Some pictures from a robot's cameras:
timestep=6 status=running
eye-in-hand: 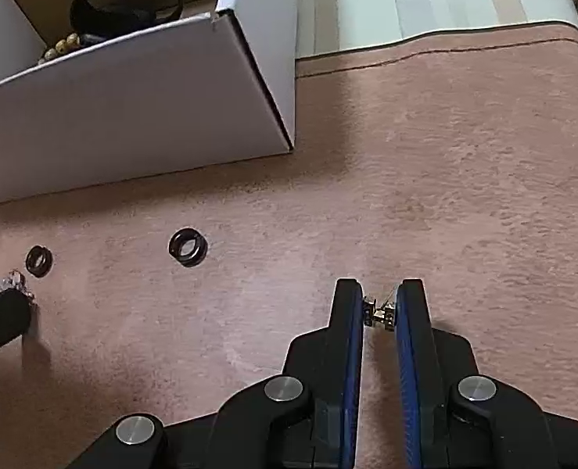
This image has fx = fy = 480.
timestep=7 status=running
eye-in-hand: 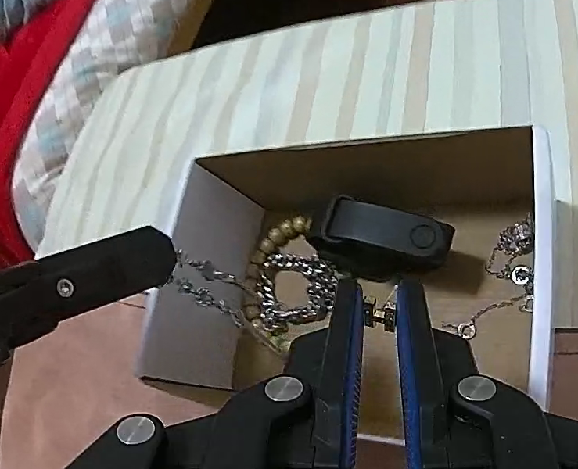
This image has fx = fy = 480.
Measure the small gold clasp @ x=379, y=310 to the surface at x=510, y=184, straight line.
About 9.0 cm
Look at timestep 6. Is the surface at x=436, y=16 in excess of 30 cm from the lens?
Nope
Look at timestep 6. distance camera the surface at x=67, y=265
About 19.4 cm
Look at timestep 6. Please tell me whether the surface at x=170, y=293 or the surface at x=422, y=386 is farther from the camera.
The surface at x=170, y=293
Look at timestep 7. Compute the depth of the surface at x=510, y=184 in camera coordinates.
About 20.3 cm
